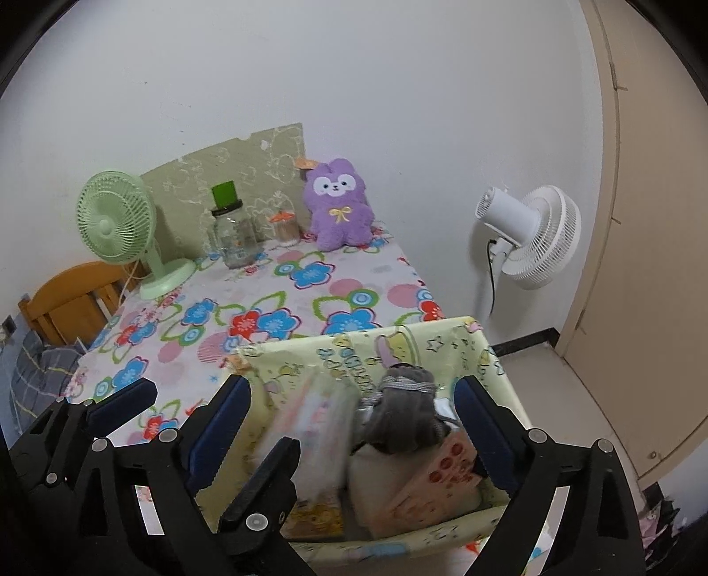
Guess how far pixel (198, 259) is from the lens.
65.8 cm.
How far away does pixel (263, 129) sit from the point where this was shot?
52.6 cm.
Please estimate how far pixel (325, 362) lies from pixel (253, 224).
56.7 cm.
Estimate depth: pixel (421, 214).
70.3 cm.
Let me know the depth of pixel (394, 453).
15.2 cm.
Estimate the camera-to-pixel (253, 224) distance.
65.8 cm.
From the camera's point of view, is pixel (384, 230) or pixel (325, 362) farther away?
Pixel (384, 230).
